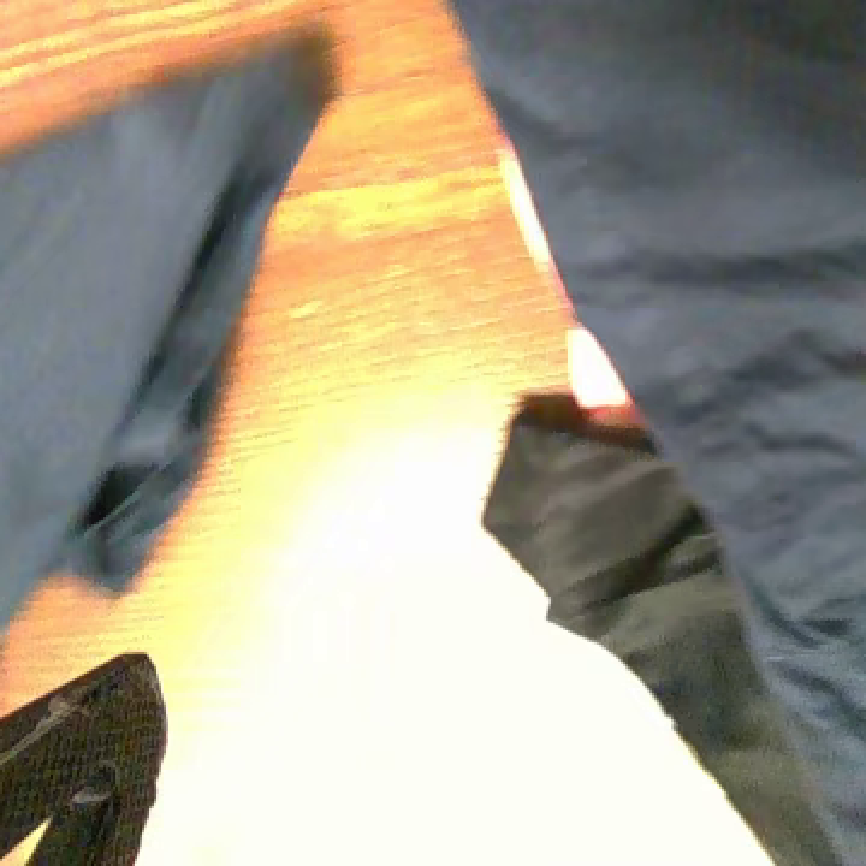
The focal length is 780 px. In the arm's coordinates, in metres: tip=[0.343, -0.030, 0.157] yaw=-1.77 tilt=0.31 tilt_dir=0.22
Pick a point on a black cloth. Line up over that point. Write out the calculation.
Black cloth: at (592, 518)
Where the gripper would land: (607, 474)
Offset right in the picture ≈ -0.004 m
Offset up in the picture ≈ -0.015 m
Picture right, in the arm's axes = (cos(yaw), sin(yaw)) = (cos(-1.77), sin(-1.77)) = (-0.198, -0.980)
Picture up, in the arm's axes = (-sin(yaw), cos(yaw)) = (0.980, -0.198)
Move = offset right × picture right + offset up × picture up = -0.004 × (-0.198, -0.980) + (-0.015) × (0.980, -0.198) = (-0.014, 0.007) m
New position = tip + move = (0.343, -0.030) + (-0.014, 0.007) = (0.329, -0.023) m
Distance to move = √((-0.014)² + 0.007²) = 0.016 m
Already lined up (within 0.02 m)? 0.016 < 0.02, so yes
